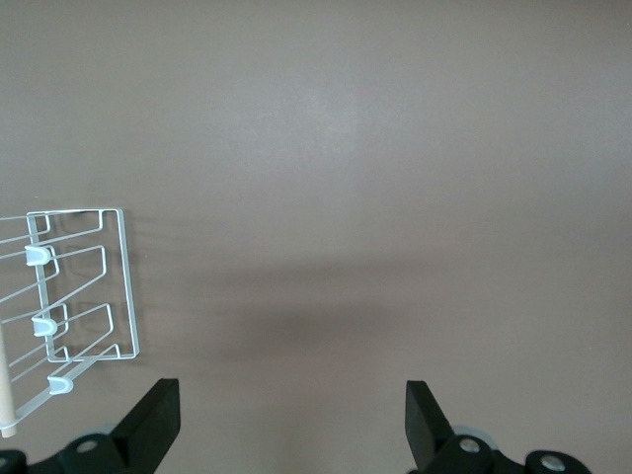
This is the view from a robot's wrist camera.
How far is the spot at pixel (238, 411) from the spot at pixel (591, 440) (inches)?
Approx. 22.5 inches.
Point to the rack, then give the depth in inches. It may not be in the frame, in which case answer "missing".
(84, 286), 22.1 inches
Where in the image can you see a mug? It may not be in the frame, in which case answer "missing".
missing
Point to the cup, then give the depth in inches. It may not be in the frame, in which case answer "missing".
missing
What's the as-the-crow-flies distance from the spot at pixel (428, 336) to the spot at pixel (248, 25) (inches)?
Approx. 20.3 inches.
